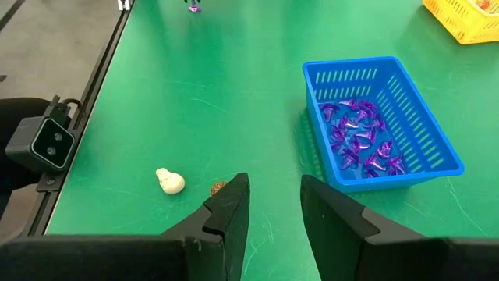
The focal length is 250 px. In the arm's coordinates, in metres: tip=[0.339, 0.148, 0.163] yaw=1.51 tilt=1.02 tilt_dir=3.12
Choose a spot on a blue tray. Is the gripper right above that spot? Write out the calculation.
Blue tray: at (383, 124)
Spot straight below the gripper: (275, 262)
Gap right in the picture ~ 0.139 m
Gap up in the picture ~ 0.154 m
Picture right, in the arm's axes = (cos(yaw), sin(yaw)) = (cos(1.51), sin(1.51)) = (0.061, 0.998)
Picture up, in the arm's axes = (-sin(yaw), cos(yaw)) = (-0.998, 0.061)
Move = gap right * picture right + gap up * picture up = 0.139 * (0.061, 0.998) + 0.154 * (-0.998, 0.061) = (-0.145, 0.148) m
Target = tip + move = (0.339, 0.148) + (-0.145, 0.148) = (0.194, 0.296) m
Length of the move = sqrt((-0.145)**2 + 0.148**2) = 0.207 m
Lined up (within 0.02 m)? 0.207 >= 0.02, so no
